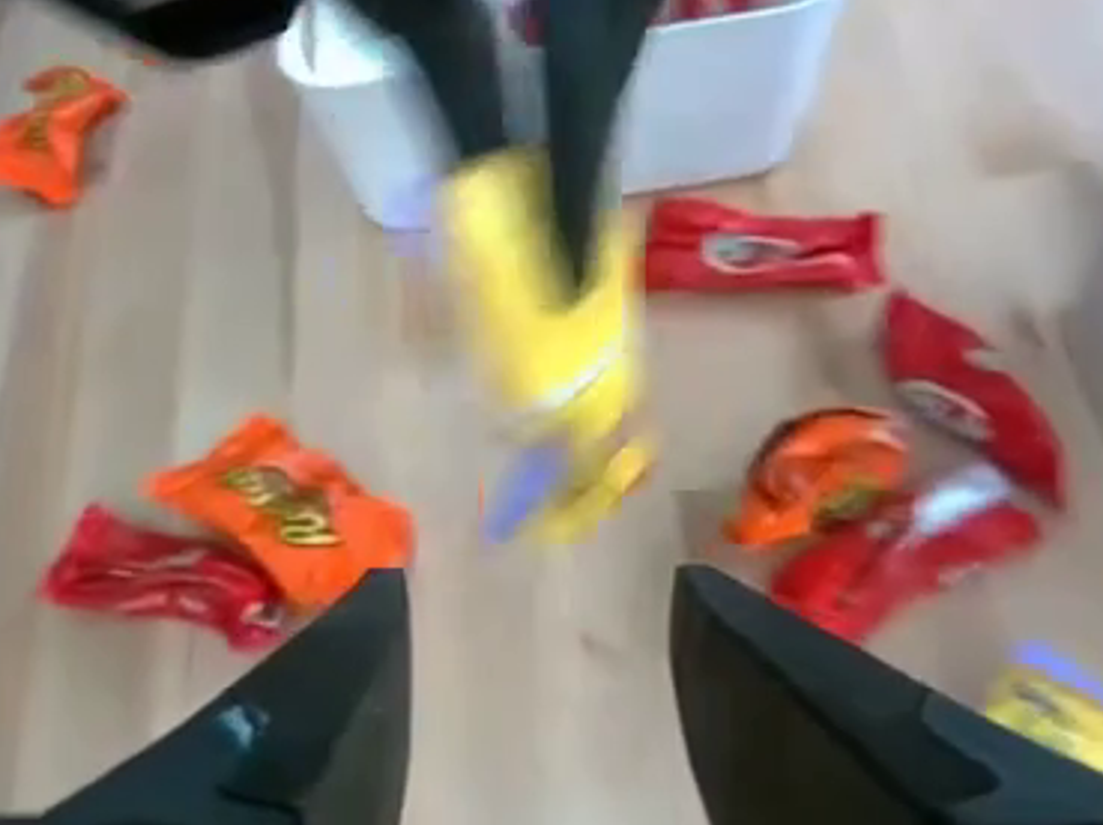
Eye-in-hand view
How long is it, the red candy packet at [952, 384] (mm)? Roughly is fine. Spell it out.
Answer:
Sixty-eight millimetres
How wide does the red candy packet at [952, 384] measure (mm)? Roughly is fine. Spell it out.
Answer:
Twenty-five millimetres
In three-dimensional space, how far apart are the orange candy packet at [270, 491] and the red candy packet at [952, 384] (mm)? Roughly is fine. Spell it out.
Answer:
Two hundred twenty millimetres
